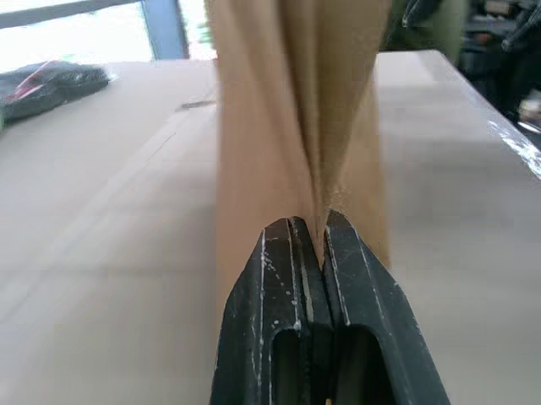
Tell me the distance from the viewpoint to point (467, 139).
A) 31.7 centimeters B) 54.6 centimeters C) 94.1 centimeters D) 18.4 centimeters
A
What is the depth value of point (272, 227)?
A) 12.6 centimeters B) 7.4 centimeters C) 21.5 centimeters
B
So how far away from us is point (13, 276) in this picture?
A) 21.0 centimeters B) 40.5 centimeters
A
